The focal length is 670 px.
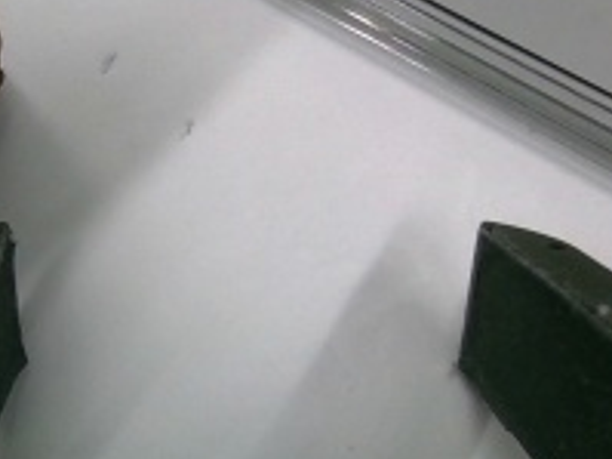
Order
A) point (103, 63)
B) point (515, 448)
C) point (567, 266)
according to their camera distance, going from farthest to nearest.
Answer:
point (103, 63), point (515, 448), point (567, 266)

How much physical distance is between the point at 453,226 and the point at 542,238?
3.2 centimetres

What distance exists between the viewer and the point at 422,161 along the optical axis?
12.6 centimetres

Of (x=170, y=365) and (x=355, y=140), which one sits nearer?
(x=170, y=365)

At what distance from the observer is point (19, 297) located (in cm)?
10.0

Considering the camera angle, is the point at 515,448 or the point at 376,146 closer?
the point at 515,448

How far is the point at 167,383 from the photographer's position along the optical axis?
98 millimetres

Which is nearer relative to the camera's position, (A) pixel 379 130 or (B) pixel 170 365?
(B) pixel 170 365

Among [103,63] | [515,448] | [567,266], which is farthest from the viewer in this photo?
[103,63]

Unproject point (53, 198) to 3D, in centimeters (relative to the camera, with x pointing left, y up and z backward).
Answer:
(4.3, 0.5, -10.9)

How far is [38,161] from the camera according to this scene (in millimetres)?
112

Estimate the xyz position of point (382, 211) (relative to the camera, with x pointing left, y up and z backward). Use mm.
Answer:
(-13, 3, -120)

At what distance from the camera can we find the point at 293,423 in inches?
3.88

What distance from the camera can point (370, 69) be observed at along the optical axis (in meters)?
0.14

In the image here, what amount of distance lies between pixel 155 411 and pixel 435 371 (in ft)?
0.14

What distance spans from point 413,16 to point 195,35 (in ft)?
0.15

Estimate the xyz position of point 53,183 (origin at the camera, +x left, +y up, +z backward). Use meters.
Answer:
(0.044, 0.008, -0.111)

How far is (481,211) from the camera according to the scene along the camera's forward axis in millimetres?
123

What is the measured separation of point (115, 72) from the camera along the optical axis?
125 millimetres

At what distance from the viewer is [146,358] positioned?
0.10 m

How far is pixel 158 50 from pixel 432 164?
57mm

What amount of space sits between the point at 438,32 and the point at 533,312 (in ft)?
0.26

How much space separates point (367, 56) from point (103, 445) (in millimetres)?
89
